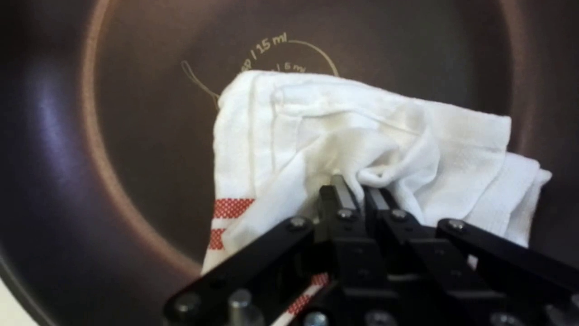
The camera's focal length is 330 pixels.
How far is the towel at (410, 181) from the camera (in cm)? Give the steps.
True size ≈ 14.9 cm
Opposite edges: (215, 170), (539, 189)
Apparent size = sqrt((539 - 215)^2 + (189 - 170)^2) = 325 px
Distance from the camera = focal length * true size / apparent size = 330 * 14.9 / 325 = 15.1 cm
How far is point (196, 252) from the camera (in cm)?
20.1
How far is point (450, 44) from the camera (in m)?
0.169
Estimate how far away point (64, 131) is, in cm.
19.7
